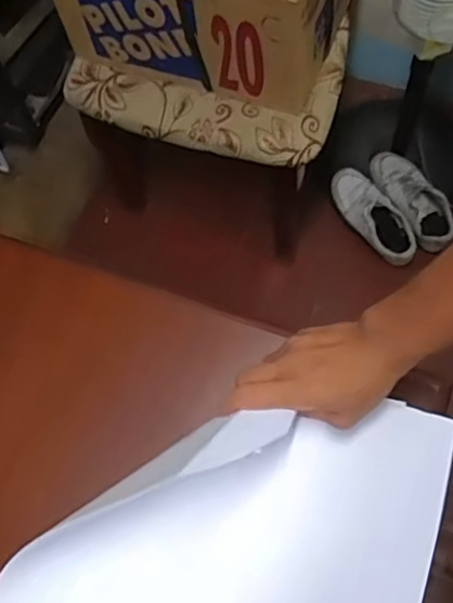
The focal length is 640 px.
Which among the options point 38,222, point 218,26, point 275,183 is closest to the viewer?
point 218,26

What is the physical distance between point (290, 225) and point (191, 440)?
1.012m

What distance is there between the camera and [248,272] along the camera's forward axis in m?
1.559

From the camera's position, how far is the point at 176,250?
155.1 cm

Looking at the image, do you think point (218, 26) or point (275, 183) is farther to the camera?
point (275, 183)

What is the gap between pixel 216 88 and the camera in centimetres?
108.7

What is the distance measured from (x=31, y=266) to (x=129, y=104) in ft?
1.804

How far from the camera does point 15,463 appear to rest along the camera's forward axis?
617 millimetres

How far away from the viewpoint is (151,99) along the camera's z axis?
3.612ft

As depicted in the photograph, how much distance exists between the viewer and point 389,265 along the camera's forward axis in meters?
1.470

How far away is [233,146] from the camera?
1071mm

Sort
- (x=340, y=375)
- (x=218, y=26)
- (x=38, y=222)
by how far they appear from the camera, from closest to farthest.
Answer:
1. (x=340, y=375)
2. (x=218, y=26)
3. (x=38, y=222)

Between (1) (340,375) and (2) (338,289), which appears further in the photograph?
(2) (338,289)

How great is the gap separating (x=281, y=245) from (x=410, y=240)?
0.992 ft

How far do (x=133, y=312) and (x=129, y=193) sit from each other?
93.8cm

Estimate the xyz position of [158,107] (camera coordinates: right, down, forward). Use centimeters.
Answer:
(-11.6, -33.7, 109.5)

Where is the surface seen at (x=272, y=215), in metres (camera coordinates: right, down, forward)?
(0.107, -0.200, 1.465)

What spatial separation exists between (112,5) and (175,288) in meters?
0.727

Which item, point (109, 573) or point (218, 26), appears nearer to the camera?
point (109, 573)

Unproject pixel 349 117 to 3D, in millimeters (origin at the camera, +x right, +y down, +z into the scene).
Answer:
(317, -476, 1612)

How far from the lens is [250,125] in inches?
41.76

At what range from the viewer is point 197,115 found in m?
1.087

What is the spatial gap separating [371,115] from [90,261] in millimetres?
801
